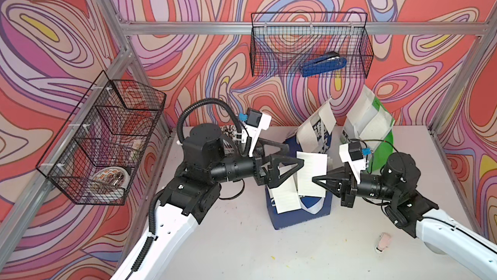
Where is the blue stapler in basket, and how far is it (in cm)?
(332, 60), 90.2 cm
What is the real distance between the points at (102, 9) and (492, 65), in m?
1.242
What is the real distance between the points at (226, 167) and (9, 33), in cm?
51.1
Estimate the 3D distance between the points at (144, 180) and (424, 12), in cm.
115.4
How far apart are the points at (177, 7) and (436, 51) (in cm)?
88.3
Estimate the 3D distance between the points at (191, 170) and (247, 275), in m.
0.470
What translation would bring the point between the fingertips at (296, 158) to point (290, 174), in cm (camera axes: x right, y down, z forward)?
-1.3, 3.2, -5.3
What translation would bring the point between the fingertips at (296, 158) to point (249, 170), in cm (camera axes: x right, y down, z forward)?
-9.6, 2.4, -4.8
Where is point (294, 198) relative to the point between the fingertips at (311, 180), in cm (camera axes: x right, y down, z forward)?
-3.8, 6.2, 12.2
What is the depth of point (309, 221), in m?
0.946
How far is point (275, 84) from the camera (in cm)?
111.1
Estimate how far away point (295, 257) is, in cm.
87.7
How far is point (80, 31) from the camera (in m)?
0.753
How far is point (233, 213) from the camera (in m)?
0.976
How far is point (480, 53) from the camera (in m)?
0.961
